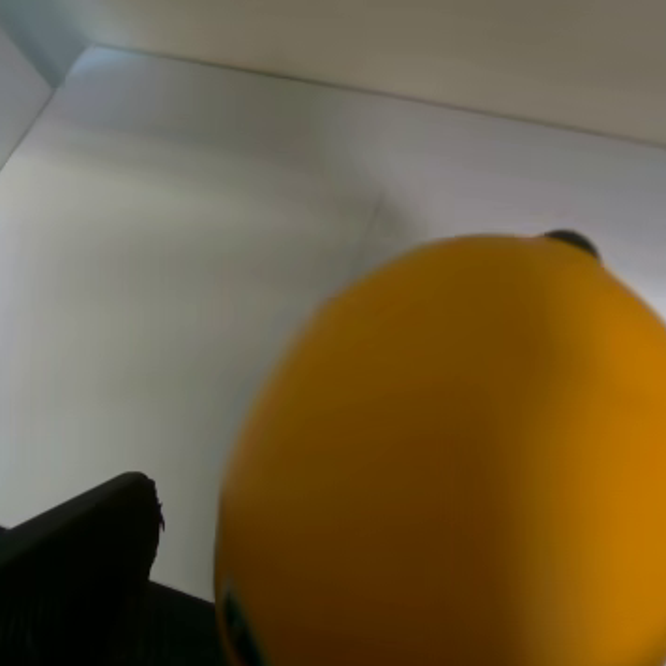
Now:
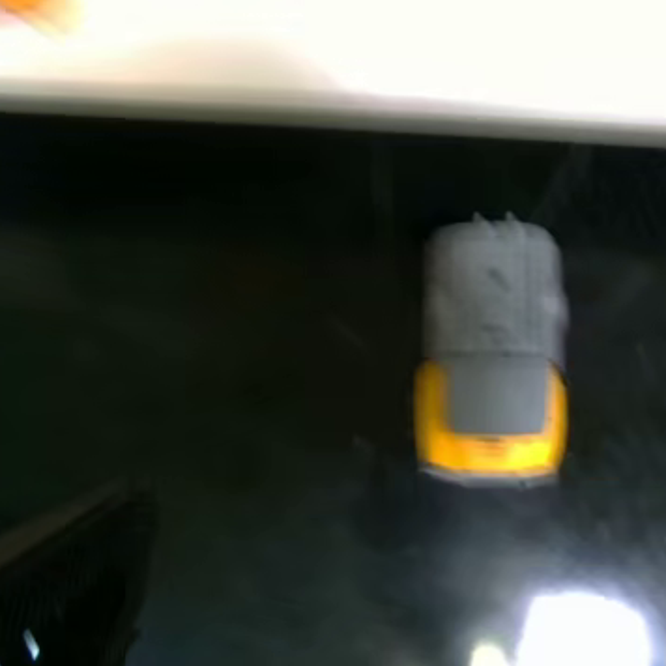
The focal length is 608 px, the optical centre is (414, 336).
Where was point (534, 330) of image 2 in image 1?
out of view
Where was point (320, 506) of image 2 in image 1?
out of view
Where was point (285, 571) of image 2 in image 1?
out of view
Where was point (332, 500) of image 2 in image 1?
out of view
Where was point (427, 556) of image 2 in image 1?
out of view
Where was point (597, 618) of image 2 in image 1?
out of view
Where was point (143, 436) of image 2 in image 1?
out of view
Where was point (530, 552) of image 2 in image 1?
out of view
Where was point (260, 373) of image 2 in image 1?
out of view
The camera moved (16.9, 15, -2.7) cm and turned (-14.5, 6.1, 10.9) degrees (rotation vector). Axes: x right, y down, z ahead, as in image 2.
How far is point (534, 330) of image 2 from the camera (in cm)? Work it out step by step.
In image 1: out of view, so can't triangulate
Depth ≈ 21.8 cm
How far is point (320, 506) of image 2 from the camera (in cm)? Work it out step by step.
In image 1: out of view, so can't triangulate
Depth ≈ 26.8 cm
